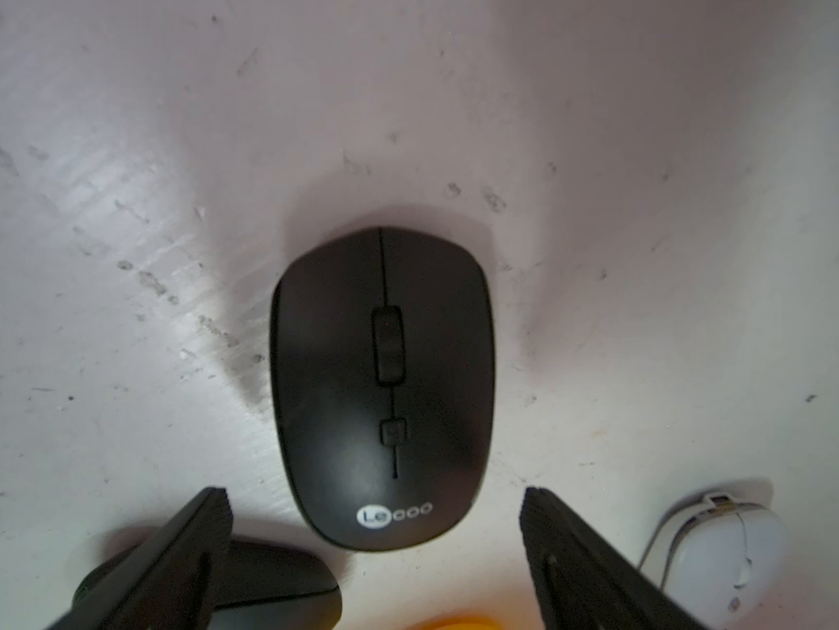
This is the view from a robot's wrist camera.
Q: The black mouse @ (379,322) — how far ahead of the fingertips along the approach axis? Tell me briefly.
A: Close to 0.008 m.
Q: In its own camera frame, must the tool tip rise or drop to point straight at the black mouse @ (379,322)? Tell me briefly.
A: The gripper should go up.
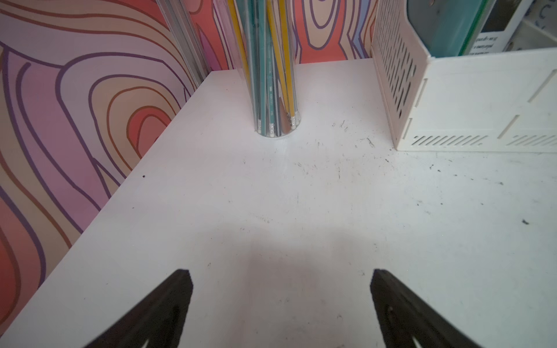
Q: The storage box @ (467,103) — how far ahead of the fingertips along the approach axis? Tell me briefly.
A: Close to 0.107 m.
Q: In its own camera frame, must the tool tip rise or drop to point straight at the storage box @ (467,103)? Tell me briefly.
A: The gripper should go up.
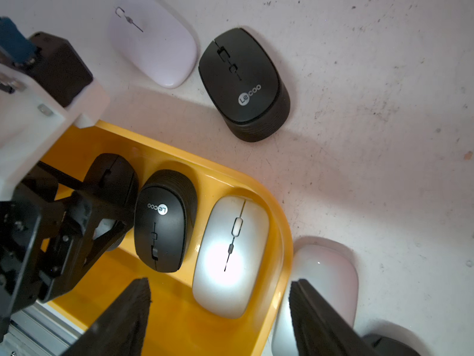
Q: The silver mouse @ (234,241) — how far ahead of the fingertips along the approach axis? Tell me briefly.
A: Close to 0.072 m.
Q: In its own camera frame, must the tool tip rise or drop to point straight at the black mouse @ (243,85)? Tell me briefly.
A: The gripper should go up.
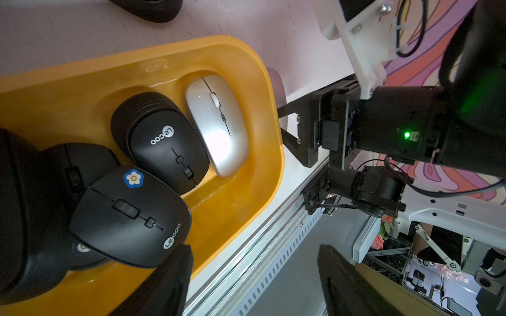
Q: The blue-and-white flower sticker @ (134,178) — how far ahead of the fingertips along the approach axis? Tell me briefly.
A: Close to 0.048 m.
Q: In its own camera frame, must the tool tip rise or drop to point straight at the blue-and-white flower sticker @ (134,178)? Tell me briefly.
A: The gripper should go up.
